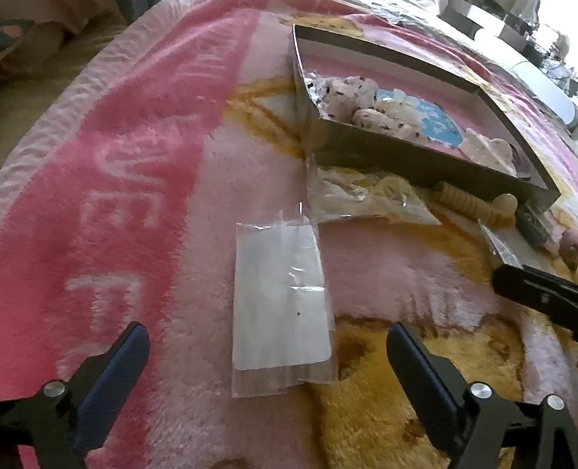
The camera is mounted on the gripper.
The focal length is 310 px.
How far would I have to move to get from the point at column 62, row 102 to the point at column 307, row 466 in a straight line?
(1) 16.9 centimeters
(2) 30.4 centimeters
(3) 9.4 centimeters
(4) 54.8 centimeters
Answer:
2
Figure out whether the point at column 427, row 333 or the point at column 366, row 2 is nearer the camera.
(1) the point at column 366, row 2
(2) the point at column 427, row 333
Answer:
2
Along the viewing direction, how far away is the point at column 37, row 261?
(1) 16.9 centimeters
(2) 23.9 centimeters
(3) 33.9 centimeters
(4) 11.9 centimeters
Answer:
4
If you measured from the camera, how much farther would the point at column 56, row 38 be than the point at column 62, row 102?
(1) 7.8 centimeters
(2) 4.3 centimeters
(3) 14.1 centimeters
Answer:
1
